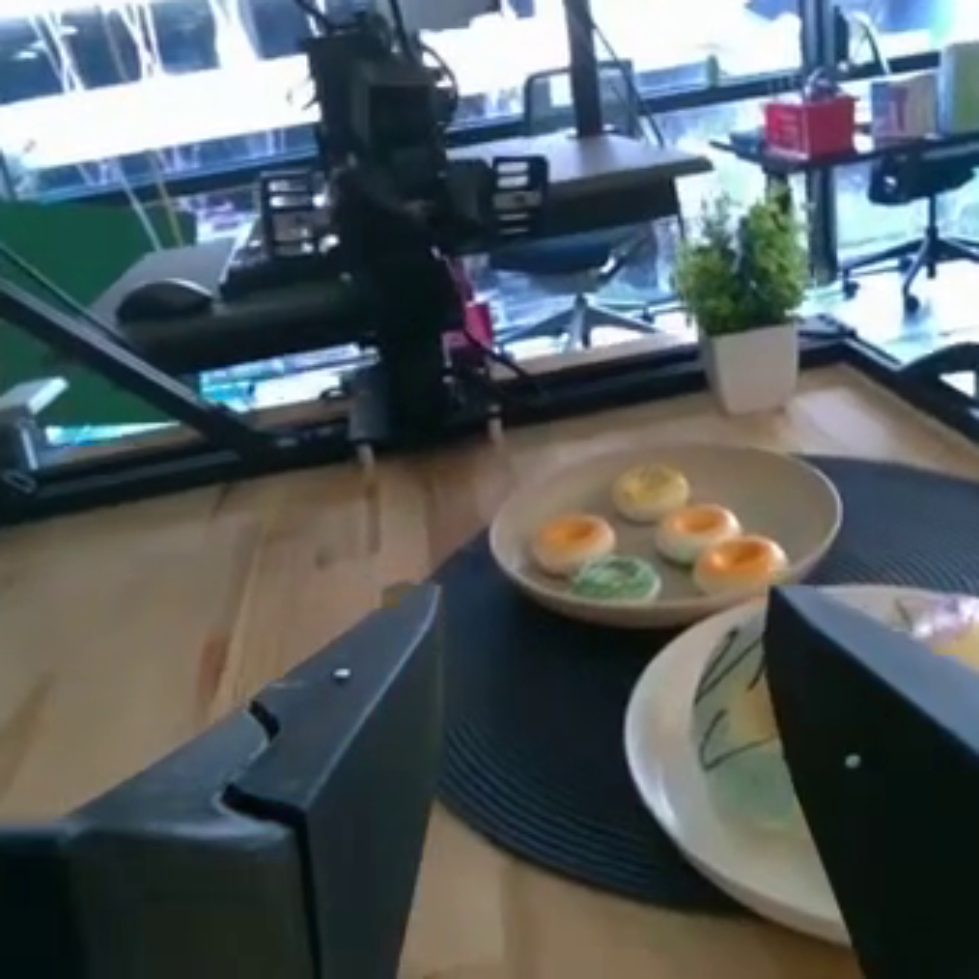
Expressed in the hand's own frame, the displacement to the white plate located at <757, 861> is 67 mm to the right, 190 mm down and 160 mm forward.
